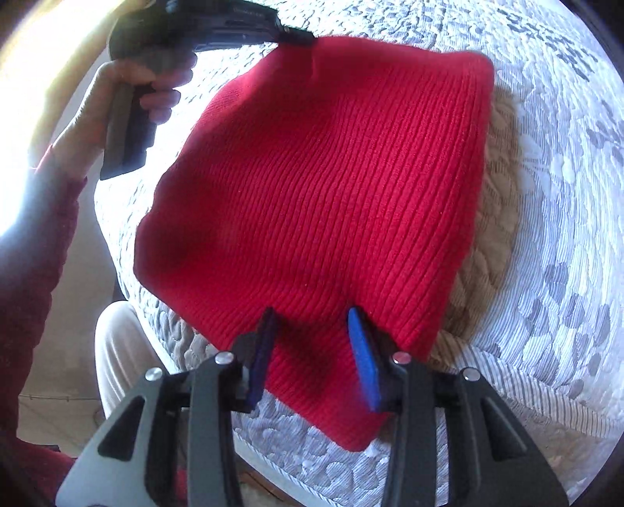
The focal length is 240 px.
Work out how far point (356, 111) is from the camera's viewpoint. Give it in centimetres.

12.2 cm

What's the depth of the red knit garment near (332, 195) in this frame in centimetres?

11.9 cm

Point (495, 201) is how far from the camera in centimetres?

11.1 cm

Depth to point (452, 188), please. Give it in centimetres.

9.4 cm

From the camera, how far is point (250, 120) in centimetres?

14.3 cm

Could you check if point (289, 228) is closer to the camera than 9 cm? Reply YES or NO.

NO

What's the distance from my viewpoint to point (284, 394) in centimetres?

11.2 cm

